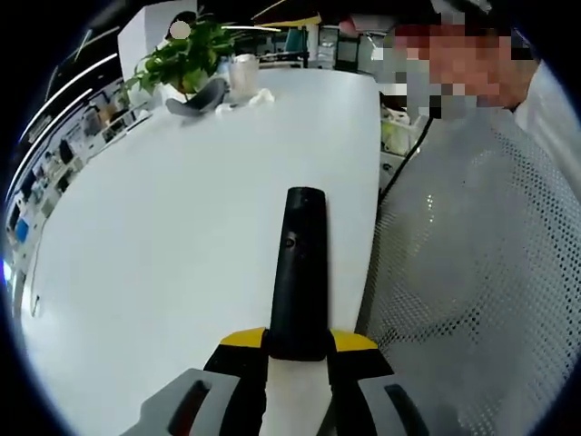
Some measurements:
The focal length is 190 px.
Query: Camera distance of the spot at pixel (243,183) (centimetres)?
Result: Maybe 21.5cm.
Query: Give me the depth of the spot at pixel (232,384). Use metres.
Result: Approximately 0.051m.
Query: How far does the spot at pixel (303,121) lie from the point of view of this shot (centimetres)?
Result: Estimated at 32.0cm.
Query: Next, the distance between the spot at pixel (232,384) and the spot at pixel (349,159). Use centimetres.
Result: Estimated: 26.3cm.
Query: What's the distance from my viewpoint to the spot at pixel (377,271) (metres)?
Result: I'd say 0.166m.
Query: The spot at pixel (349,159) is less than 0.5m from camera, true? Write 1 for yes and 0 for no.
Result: 1
